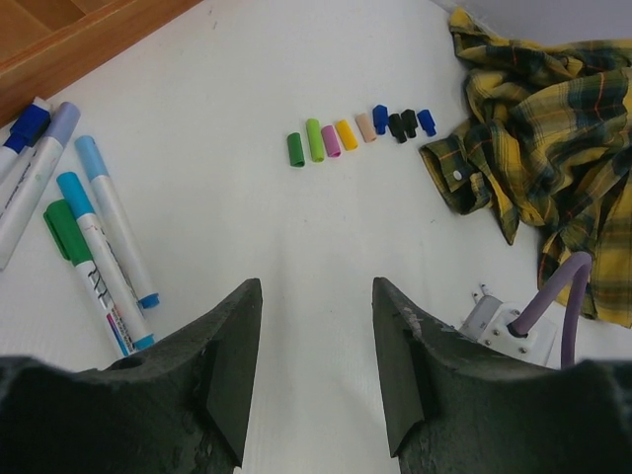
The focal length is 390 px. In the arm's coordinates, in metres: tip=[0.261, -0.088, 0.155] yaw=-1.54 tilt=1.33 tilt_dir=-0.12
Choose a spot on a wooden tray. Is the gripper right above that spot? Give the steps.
Wooden tray: at (53, 39)
Spot straight below the gripper: (206, 337)
Gap right in the picture ≈ -0.123 m
Gap up in the picture ≈ 0.155 m
Picture right, in the arm's axes = (cos(yaw), sin(yaw)) = (cos(-1.54), sin(-1.54)) = (0.031, -1.000)
Picture up, in the arm's axes = (-sin(yaw), cos(yaw)) = (1.000, 0.031)
Move = gap right × picture right + gap up × picture up = -0.123 × (0.031, -1.000) + 0.155 × (1.000, 0.031) = (0.151, 0.128) m
Goal = tip + move = (0.261, -0.088) + (0.151, 0.128) = (0.412, 0.040) m
Length of the move = √(0.151² + 0.128²) = 0.198 m
Lined up (within 0.02 m)? 0.198 ≥ 0.02, so no
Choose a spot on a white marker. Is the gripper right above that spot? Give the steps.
White marker: at (119, 231)
Spot straight below the gripper: (206, 337)
Gap right in the picture ≈ -0.066 m
Gap up in the picture ≈ 0.060 m
Picture right, in the arm's axes = (cos(yaw), sin(yaw)) = (cos(-1.54), sin(-1.54)) = (0.031, -1.000)
Picture up, in the arm's axes = (-sin(yaw), cos(yaw)) = (1.000, 0.031)
Move = gap right × picture right + gap up × picture up = -0.066 × (0.031, -1.000) + 0.060 × (1.000, 0.031) = (0.058, 0.068) m
Goal = tip + move = (0.261, -0.088) + (0.058, 0.068) = (0.319, -0.020) m
Length of the move = √(0.058² + 0.068²) = 0.089 m
Lined up (within 0.02 m)? 0.089 ≥ 0.02, so no
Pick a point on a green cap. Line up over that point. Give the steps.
Green cap: at (57, 216)
Spot straight below the gripper: (206, 337)
Gap right in the picture ≈ -0.101 m
Gap up in the picture ≈ 0.061 m
Picture right, in the arm's axes = (cos(yaw), sin(yaw)) = (cos(-1.54), sin(-1.54)) = (0.031, -1.000)
Picture up, in the arm's axes = (-sin(yaw), cos(yaw)) = (1.000, 0.031)
Move = gap right × picture right + gap up × picture up = -0.101 × (0.031, -1.000) + 0.061 × (1.000, 0.031) = (0.058, 0.103) m
Goal = tip + move = (0.261, -0.088) + (0.058, 0.103) = (0.319, 0.015) m
Length of the move = √(0.058² + 0.103²) = 0.118 m
Lined up before the move (within 0.02 m)? 0.118 ≥ 0.02, so no
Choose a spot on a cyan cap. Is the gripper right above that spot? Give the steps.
Cyan cap: at (91, 158)
Spot straight below the gripper: (206, 337)
Gap right in the picture ≈ -0.093 m
Gap up in the picture ≈ 0.106 m
Picture right, in the arm's axes = (cos(yaw), sin(yaw)) = (cos(-1.54), sin(-1.54)) = (0.031, -1.000)
Picture up, in the arm's axes = (-sin(yaw), cos(yaw)) = (1.000, 0.031)
Move = gap right × picture right + gap up × picture up = -0.093 × (0.031, -1.000) + 0.106 × (1.000, 0.031) = (0.103, 0.096) m
Goal = tip + move = (0.261, -0.088) + (0.103, 0.096) = (0.364, 0.008) m
Length of the move = √(0.103² + 0.096²) = 0.141 m
Lined up (within 0.02 m)? 0.141 ≥ 0.02, so no
